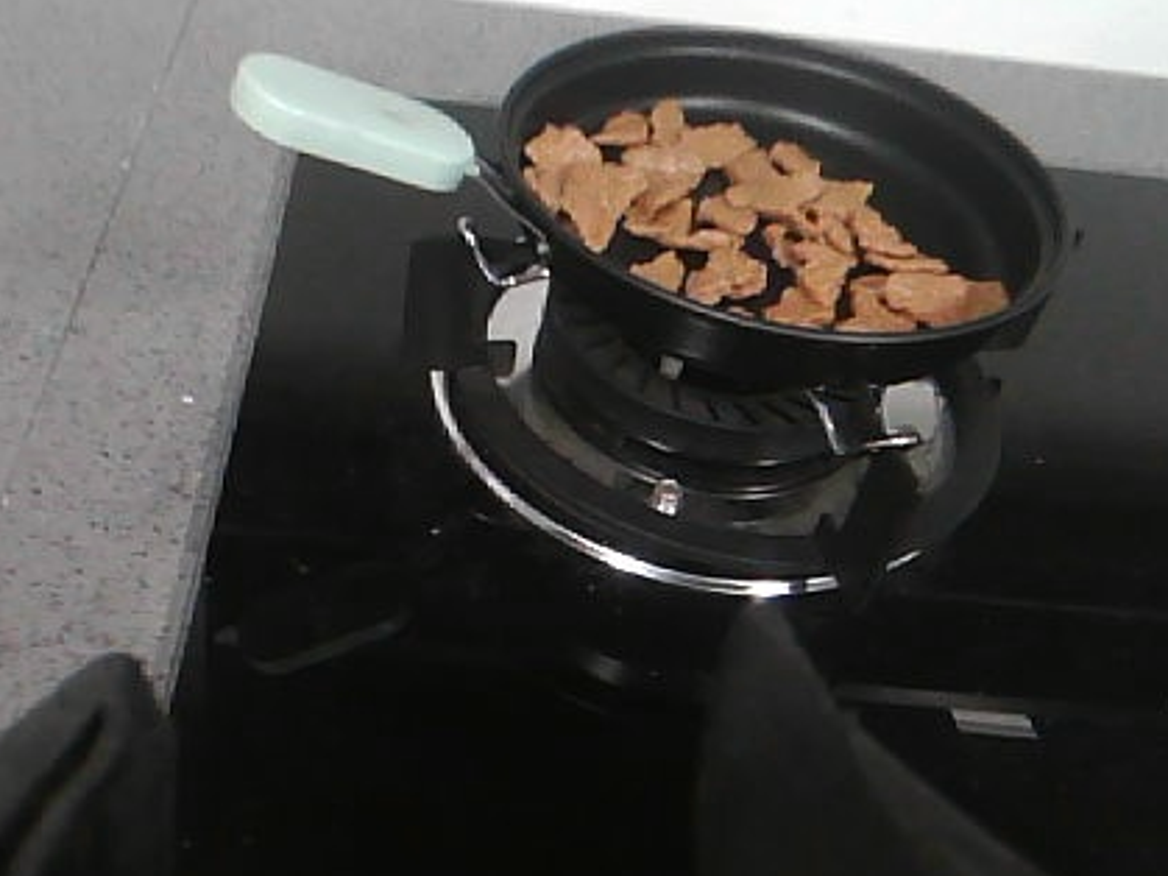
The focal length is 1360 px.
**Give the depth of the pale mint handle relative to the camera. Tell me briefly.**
33.3 centimeters from the camera.

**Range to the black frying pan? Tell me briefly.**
Approximately 42.5 centimeters.

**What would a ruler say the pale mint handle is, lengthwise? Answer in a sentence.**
That's around 6.4 centimeters.

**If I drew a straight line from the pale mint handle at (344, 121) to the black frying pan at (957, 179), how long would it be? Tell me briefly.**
~20.4 centimeters

